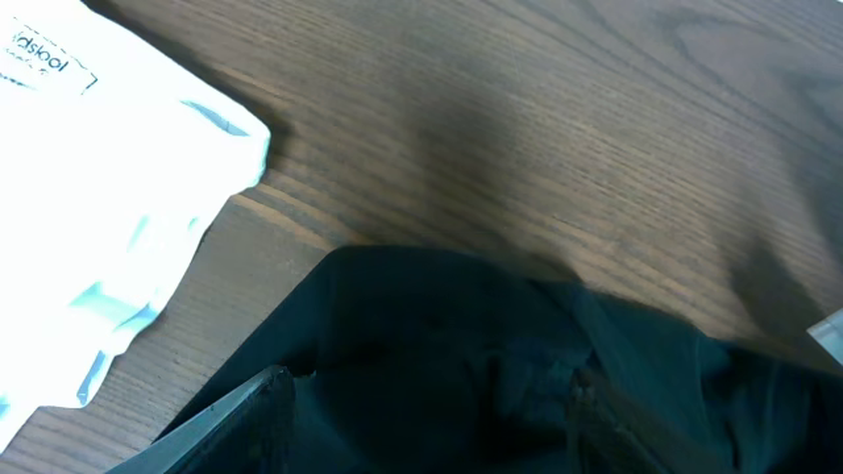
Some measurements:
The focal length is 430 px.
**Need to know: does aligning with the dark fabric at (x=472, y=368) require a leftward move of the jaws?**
No.

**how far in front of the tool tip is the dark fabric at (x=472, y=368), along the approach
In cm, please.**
9.6cm.

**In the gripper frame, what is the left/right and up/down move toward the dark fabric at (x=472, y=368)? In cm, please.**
2.5cm to the right, 8.4cm down.

